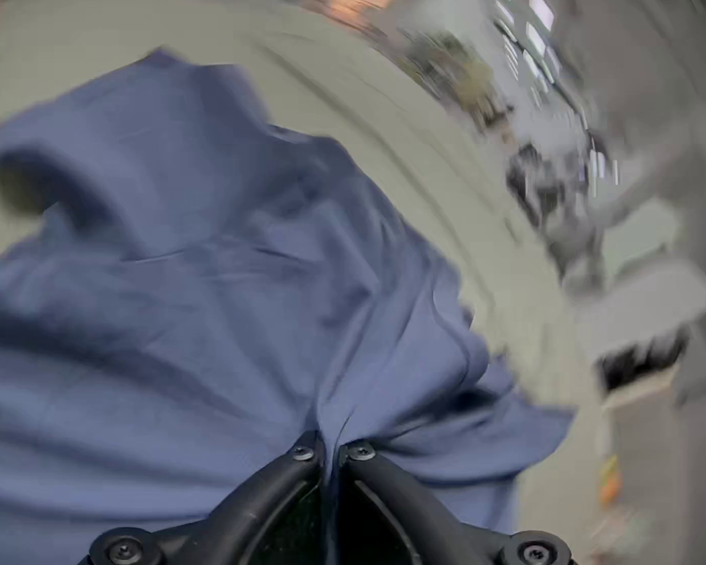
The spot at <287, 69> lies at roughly 26.7 cm from the camera.
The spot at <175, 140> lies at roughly 12.9 cm from the camera.
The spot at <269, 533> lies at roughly 5.0 cm from the camera.
